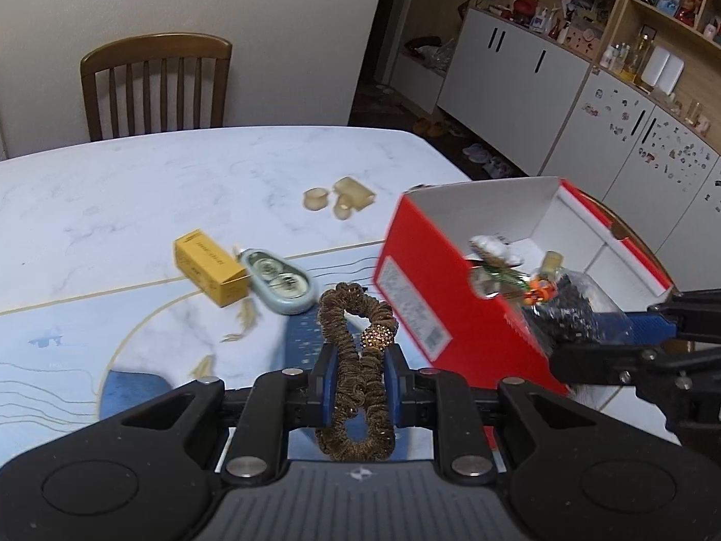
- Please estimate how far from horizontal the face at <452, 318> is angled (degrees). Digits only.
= 90
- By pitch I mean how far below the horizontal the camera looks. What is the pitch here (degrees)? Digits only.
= 44
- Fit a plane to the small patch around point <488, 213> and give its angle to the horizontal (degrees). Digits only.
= 87
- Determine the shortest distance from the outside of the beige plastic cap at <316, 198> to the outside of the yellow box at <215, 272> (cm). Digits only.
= 14.6
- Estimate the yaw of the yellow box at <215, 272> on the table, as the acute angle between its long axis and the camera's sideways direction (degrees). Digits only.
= 35
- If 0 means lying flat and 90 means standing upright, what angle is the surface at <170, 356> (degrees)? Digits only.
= 0
